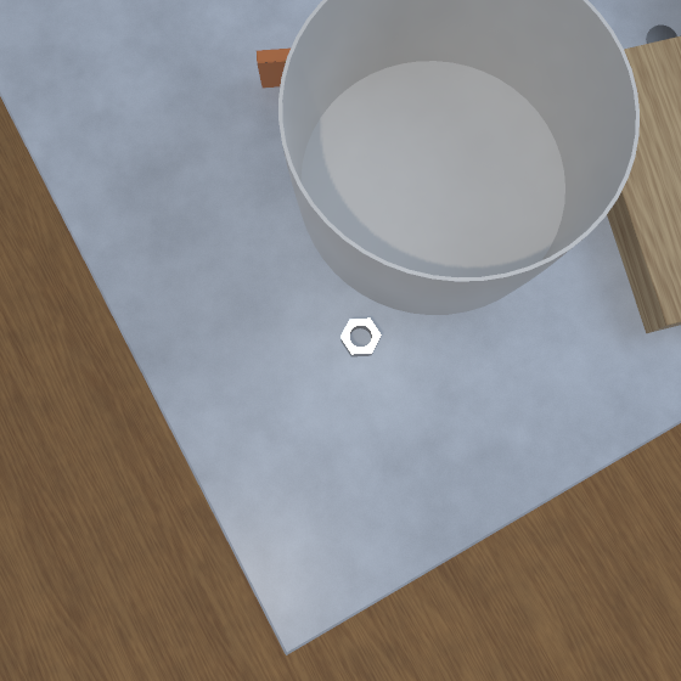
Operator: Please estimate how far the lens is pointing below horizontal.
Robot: 80 deg
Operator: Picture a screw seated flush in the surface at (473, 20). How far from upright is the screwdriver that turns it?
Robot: 87 deg
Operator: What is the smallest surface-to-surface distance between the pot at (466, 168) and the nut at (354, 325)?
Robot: 15mm
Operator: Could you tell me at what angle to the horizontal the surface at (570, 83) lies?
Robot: 87 deg
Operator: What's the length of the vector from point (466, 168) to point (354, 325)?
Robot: 152mm
